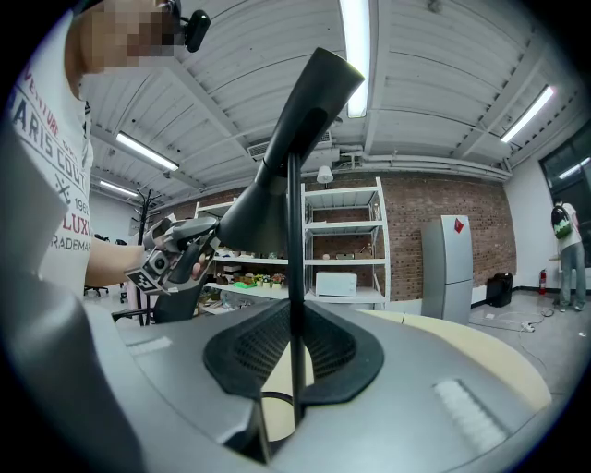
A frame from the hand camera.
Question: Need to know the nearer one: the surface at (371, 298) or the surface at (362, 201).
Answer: surface at (371, 298)

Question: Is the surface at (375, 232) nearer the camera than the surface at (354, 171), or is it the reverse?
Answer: surface at (375, 232)

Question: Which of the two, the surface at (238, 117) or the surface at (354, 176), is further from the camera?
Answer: surface at (354, 176)

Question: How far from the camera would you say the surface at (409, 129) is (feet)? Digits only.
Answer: 4.7

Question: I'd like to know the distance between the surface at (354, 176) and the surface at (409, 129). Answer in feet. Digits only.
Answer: 3.9

